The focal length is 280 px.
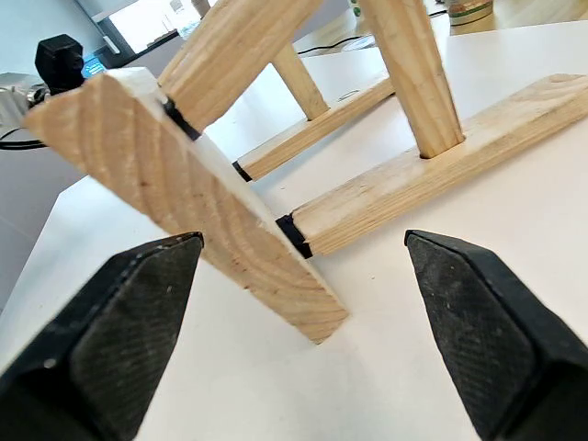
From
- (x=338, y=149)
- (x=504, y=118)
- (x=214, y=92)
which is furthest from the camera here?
(x=338, y=149)

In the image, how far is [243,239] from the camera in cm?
11.7

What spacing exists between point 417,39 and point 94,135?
0.146m

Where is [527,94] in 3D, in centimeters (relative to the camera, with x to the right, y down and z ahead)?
(15.3, -9.1, 18.4)

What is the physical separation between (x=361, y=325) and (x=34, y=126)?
0.151 m

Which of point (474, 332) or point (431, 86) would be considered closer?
point (474, 332)

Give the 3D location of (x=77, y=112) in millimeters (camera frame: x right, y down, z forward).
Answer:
(-70, -38, 88)

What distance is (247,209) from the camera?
11.3 cm

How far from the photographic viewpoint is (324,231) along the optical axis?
16.0cm

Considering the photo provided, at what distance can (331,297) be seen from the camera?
0.456 feet

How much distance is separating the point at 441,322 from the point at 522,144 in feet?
0.482

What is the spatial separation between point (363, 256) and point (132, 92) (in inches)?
5.31

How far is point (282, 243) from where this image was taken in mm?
123

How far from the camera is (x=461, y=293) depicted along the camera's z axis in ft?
0.221

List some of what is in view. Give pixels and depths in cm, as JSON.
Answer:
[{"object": "seat board", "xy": [185, 184], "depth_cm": 10.4}]

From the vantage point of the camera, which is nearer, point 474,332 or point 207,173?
point 474,332

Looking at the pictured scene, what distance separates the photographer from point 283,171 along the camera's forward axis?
30.8 centimetres

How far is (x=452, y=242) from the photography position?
0.077m
